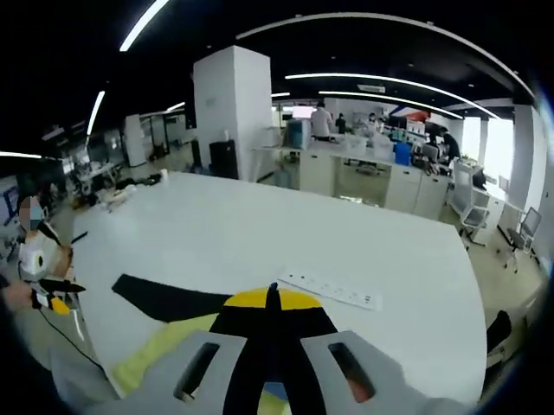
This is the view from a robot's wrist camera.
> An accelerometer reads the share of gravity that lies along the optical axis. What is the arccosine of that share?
62°
